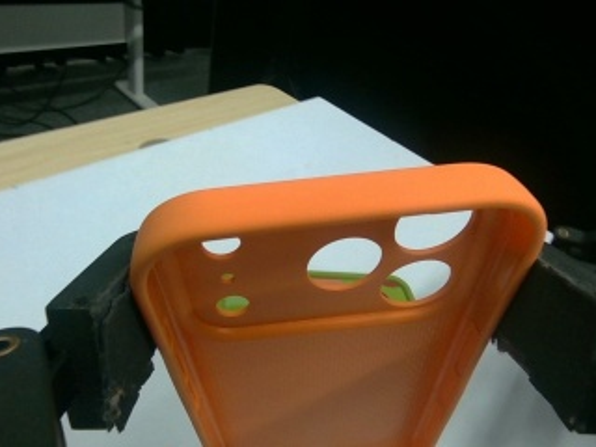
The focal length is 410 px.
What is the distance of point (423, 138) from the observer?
1.001m

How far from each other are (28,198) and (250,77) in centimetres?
138.8

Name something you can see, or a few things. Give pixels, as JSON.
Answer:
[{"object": "orange case", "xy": [343, 308]}]

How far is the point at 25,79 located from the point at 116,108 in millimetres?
408

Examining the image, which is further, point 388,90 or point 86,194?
point 388,90

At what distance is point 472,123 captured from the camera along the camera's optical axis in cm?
89.0

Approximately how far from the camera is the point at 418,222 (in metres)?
0.400

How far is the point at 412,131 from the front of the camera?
40.27 inches

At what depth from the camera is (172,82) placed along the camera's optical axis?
1.944 meters

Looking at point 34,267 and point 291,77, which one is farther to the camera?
point 291,77

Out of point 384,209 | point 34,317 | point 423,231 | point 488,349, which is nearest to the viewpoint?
point 384,209

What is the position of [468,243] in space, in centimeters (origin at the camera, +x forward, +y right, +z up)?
(8.1, 3.4, -0.4)

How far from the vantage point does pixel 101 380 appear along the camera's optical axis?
0.214 ft

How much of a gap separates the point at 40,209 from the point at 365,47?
983 mm

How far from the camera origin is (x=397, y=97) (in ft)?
3.410

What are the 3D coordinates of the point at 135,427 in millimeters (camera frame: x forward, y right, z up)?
(210, -86, -108)

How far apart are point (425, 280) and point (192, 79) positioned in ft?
6.436

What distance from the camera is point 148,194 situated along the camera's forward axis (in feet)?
1.127
